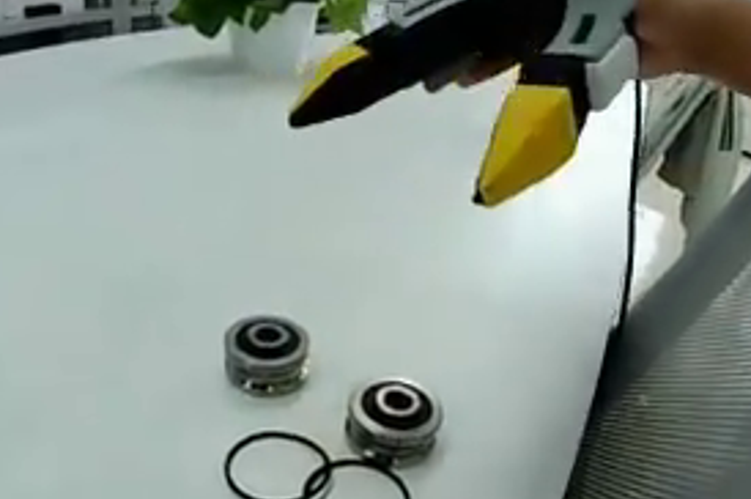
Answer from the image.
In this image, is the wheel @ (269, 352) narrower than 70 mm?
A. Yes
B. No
A.
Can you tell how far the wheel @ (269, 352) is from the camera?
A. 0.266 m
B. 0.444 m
A.
